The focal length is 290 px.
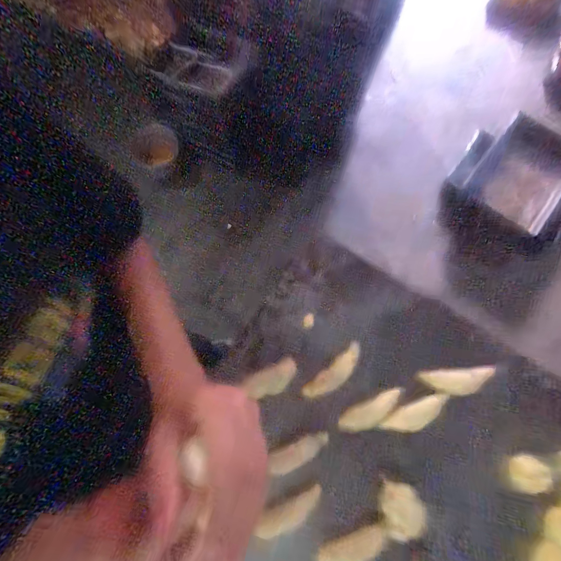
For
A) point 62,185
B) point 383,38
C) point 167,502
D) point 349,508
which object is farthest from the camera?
point 349,508

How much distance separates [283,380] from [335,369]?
0.232 feet

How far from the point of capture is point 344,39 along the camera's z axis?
12.2 cm

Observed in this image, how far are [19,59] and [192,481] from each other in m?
0.361

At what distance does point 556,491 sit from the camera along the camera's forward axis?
13.94 inches

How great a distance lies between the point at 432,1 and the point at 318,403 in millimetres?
410

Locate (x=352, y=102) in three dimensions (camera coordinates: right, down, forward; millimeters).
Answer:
(51, -125, 205)

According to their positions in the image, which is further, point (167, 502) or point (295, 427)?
point (295, 427)

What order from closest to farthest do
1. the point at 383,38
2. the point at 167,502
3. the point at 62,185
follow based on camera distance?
the point at 383,38, the point at 167,502, the point at 62,185

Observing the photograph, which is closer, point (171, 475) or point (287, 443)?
point (171, 475)

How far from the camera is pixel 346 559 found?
0.352 m

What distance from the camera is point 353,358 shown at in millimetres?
400

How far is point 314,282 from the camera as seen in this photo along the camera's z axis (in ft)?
1.378

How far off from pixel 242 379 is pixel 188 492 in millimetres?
221

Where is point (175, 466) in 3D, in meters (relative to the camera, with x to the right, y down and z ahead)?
(-0.064, 0.113, 0.177)

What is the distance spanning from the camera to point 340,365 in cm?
39.3

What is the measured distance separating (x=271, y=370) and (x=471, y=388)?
26.6cm

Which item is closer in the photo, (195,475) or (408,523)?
(195,475)

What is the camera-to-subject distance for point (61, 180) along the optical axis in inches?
12.91

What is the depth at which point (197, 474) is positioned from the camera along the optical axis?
0.174 metres

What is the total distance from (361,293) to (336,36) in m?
0.340

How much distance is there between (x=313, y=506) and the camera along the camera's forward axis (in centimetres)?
37.1

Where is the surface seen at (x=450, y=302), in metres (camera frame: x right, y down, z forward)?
(0.455, 0.059, 0.780)
